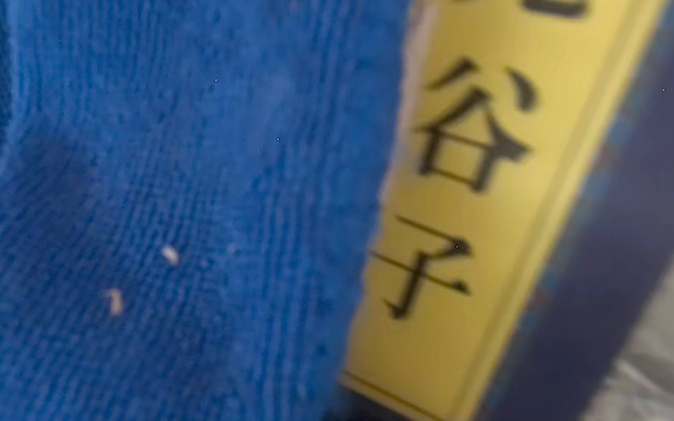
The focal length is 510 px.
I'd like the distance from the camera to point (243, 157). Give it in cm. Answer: 6.7 centimetres.
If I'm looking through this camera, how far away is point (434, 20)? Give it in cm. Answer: 8.9 centimetres.
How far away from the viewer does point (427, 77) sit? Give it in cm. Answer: 9.0 centimetres.
